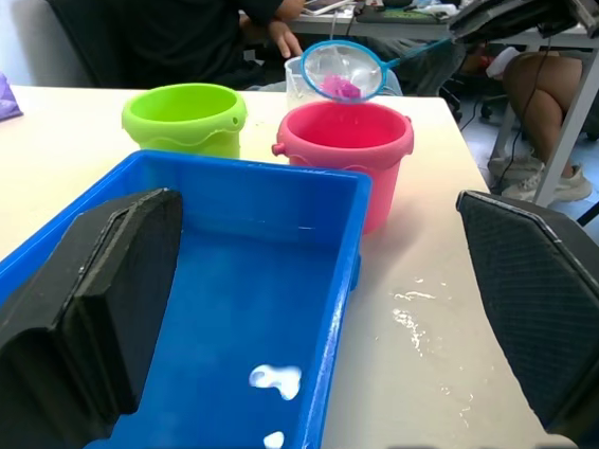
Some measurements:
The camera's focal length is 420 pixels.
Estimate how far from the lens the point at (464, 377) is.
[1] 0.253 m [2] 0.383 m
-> 1
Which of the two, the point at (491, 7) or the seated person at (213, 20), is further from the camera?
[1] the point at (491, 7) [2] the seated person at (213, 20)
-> 2
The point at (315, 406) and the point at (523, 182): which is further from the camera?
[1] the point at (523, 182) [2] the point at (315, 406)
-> 1
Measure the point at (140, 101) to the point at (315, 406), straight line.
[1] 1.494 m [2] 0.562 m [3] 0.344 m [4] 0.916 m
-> 3
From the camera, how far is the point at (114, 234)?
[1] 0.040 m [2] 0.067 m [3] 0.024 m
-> 2
